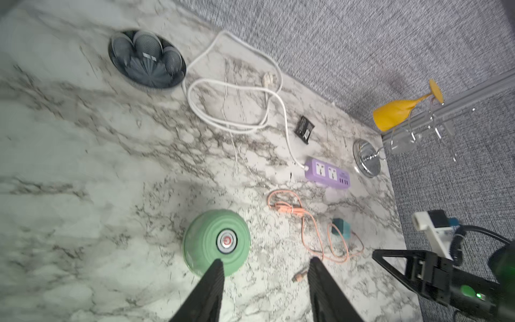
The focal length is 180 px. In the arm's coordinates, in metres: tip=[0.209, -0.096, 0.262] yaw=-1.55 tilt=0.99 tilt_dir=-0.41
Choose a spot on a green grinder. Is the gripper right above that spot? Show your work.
Green grinder: at (215, 242)
Where the gripper would land: (196, 254)
Gap right in the image ≈ 0.017 m
Gap up in the image ≈ 0.012 m
Image right, in the arm's axes = (cos(yaw), sin(yaw)) = (cos(-1.55), sin(-1.55)) = (0.021, -1.000)
Image up, in the arm's axes = (-sin(yaw), cos(yaw)) = (1.000, 0.021)
Move = gap right * image right + gap up * image up = 0.017 * (0.021, -1.000) + 0.012 * (1.000, 0.021) = (0.012, -0.017) m
New position = tip + move = (0.209, -0.096) + (0.012, -0.017) = (0.221, -0.113) m
Length of the move = sqrt(0.012^2 + (-0.017)^2) = 0.021 m
Lined up (within 0.02 m)? 0.021 >= 0.02, so no
